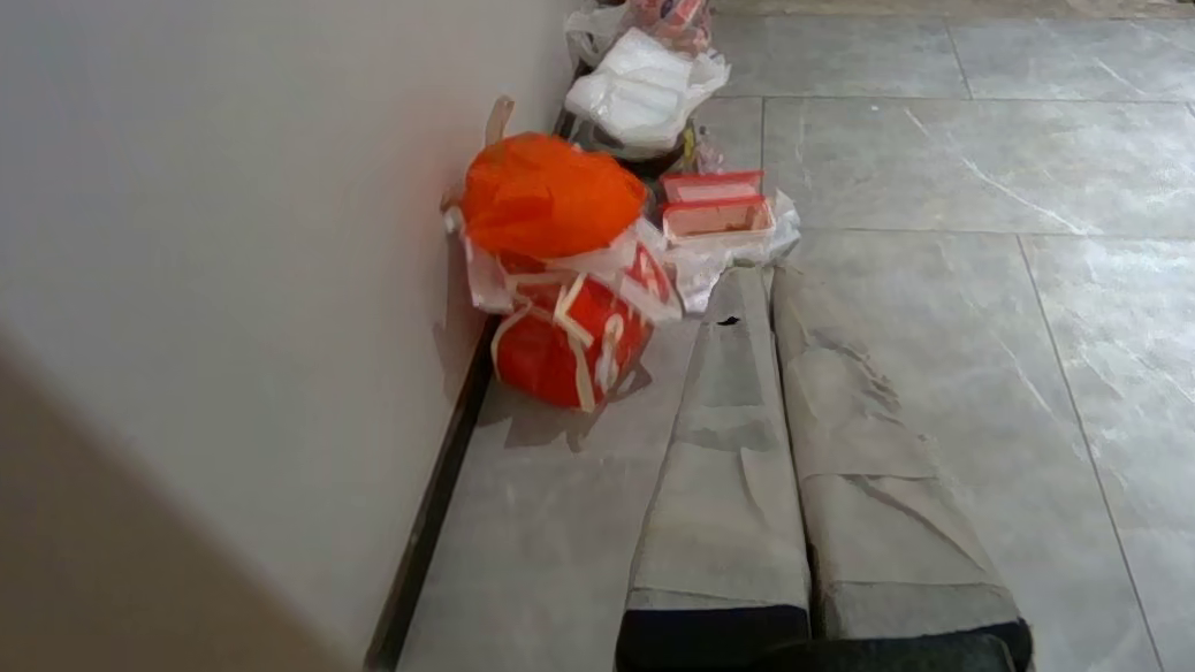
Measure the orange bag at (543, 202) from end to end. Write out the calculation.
Actual span ≈ 18.6 cm
Endpoints: (467, 177), (625, 229)
Span in the image = √((625 - 467)² + (229 - 177)²) = 166 px
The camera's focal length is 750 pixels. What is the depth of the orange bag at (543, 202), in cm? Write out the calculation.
Distance from the camera = focal length × actual span / span in the image = 750 × 18.6 / 166 = 84.0 cm
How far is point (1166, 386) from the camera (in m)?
0.96
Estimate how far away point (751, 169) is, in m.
1.31
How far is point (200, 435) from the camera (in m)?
0.49
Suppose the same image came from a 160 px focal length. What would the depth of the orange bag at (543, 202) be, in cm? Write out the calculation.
Distance from the camera = focal length × actual span / span in the image = 160 × 18.6 / 166 = 17.9 cm
